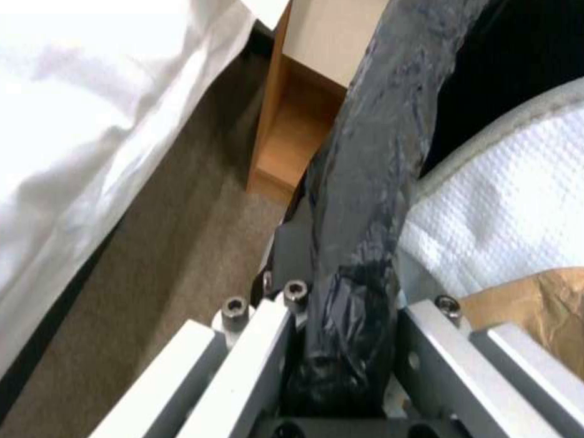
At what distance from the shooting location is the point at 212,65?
253 millimetres

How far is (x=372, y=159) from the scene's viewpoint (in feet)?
0.254

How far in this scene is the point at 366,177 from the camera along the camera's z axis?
0.077m

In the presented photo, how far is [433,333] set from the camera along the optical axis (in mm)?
75

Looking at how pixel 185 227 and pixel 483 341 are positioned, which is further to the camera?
pixel 185 227

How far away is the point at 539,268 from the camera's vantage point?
159 millimetres

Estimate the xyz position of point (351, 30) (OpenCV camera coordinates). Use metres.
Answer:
(0.084, -0.199, 0.430)

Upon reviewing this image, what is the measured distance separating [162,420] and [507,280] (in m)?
0.179

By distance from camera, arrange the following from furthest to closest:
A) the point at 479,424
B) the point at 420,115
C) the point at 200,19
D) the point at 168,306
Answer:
the point at 168,306
the point at 200,19
the point at 420,115
the point at 479,424

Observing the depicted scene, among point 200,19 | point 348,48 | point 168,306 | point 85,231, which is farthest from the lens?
point 168,306

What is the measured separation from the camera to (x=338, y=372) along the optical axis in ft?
0.232

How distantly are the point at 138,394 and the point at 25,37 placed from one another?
0.111 meters

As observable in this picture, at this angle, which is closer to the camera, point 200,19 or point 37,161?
point 37,161

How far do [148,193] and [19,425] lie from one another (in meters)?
0.333

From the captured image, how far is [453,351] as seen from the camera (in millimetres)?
70

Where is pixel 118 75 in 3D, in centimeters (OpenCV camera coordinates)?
(-8.9, -5.5, 15.5)

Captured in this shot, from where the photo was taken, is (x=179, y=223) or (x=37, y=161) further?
(x=179, y=223)

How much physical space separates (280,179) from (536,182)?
1.692 feet

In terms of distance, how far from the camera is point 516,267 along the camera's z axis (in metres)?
0.164

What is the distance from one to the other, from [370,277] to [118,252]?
583mm

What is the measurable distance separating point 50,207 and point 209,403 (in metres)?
0.124

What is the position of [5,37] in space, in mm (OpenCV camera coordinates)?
(-99, -47, 105)

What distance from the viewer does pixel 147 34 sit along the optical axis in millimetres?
163
